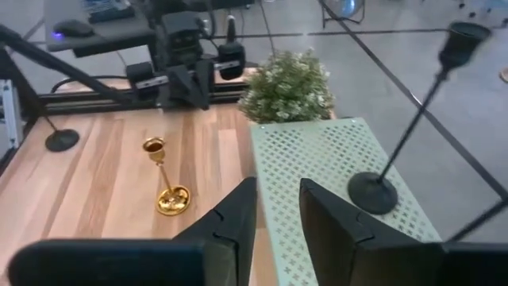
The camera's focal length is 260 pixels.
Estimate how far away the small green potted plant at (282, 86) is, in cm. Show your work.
Real size ≈ 14.5 cm
Opposite edges: (248, 89), (326, 84)
Size in the image = sqrt((326 - 248)^2 + (89 - 84)^2) = 78 px
Distance from the camera = focal length * real size / size in the image = 260 * 14.5 / 78 = 48.3 cm
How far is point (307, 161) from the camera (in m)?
0.41
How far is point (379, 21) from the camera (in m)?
3.29
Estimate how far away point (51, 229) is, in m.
0.46
